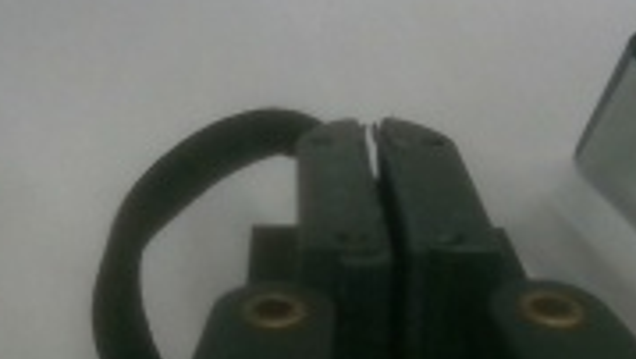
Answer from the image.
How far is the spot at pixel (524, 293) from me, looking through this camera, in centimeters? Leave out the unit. 7.1
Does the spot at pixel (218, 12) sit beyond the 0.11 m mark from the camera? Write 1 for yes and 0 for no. 1
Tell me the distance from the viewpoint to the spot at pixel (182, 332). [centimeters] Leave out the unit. 13.8
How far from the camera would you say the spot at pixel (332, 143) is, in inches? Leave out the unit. 3.7
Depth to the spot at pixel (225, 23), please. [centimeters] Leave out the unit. 16.8
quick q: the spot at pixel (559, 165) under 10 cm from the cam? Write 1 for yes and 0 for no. 0
